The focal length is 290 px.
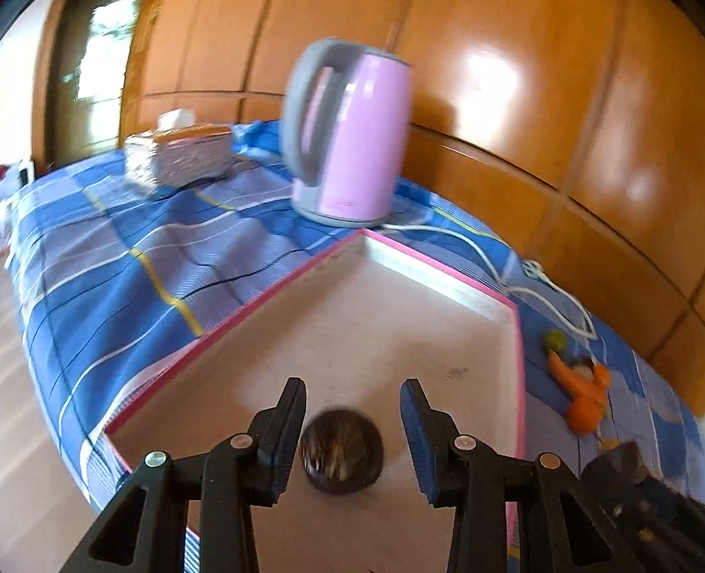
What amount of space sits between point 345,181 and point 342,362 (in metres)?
0.237

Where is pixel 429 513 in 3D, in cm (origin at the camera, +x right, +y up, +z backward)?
(4.2, -12.1, -11.9)

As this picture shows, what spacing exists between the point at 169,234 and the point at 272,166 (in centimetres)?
33.3

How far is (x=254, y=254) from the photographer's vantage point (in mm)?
281

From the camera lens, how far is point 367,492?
125mm

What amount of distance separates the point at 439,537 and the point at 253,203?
42.6 cm

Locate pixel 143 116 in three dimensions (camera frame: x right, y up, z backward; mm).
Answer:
(-883, 752, -857)

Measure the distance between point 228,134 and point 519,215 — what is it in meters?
0.531

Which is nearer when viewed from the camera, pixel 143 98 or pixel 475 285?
pixel 475 285

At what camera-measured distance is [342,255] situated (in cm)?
29.0

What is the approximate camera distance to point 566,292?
0.411 meters

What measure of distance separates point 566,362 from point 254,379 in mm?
335

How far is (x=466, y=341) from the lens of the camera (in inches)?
9.87

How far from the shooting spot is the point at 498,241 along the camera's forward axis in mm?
466

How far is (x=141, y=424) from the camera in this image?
105 mm

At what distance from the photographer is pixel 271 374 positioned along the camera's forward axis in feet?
0.564

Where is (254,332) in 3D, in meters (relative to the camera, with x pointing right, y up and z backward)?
(-0.065, -0.030, -0.184)

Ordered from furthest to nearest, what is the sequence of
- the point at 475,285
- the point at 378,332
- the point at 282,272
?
1. the point at 475,285
2. the point at 282,272
3. the point at 378,332

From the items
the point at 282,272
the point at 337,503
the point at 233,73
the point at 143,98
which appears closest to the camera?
the point at 337,503

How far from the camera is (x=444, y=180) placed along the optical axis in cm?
50.1

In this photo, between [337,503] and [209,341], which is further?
[209,341]

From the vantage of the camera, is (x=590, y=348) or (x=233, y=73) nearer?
(x=590, y=348)

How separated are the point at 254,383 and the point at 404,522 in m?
0.118
